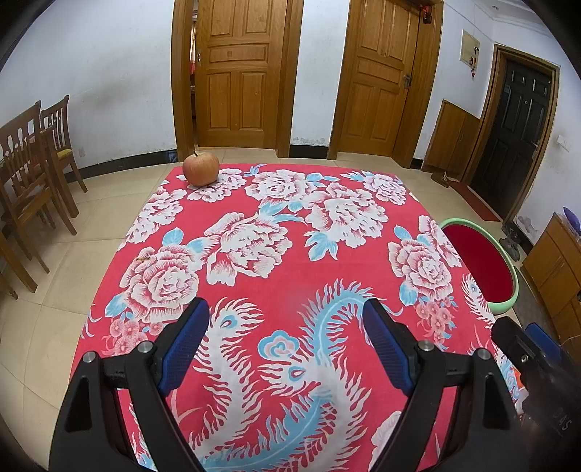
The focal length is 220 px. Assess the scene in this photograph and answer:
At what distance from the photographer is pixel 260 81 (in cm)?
156.0

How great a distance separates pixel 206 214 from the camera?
332 millimetres

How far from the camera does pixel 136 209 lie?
122.2 cm

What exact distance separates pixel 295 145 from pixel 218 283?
1809 mm

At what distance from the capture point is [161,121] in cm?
144.3

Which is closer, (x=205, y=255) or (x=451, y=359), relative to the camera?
(x=451, y=359)

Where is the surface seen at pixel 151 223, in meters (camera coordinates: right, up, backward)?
(-0.216, 0.027, -0.307)

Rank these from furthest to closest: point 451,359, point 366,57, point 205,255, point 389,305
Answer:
point 366,57 → point 205,255 → point 389,305 → point 451,359

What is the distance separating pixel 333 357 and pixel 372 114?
7.644 ft

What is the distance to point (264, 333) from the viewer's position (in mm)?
202

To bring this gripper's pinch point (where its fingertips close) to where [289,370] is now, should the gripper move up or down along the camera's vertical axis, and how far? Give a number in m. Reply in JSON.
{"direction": "down", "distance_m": 0.081}

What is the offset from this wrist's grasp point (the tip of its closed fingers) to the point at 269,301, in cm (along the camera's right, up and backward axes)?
(-1.9, -3.0, -9.9)

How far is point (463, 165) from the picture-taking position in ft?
6.706

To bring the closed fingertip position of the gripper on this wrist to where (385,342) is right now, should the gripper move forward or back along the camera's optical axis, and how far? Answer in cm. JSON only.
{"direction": "back", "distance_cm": 4.8}

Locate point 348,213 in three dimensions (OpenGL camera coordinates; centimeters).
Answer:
(10.2, 4.5, -36.3)

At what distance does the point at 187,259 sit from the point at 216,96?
199.0cm

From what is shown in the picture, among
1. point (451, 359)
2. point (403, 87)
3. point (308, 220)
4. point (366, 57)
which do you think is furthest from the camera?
point (403, 87)

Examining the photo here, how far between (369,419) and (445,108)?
8.531 ft

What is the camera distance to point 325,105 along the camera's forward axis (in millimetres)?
1585

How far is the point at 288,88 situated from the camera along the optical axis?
1453mm

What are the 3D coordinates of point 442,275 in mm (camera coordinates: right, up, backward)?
(234, -52, -275)

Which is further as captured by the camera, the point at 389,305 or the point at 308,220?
the point at 308,220

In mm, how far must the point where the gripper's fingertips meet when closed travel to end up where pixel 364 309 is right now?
45

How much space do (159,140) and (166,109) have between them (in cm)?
28.9

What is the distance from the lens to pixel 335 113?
165.3 cm

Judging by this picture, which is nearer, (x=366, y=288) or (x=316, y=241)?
(x=366, y=288)

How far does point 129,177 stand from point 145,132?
408 millimetres
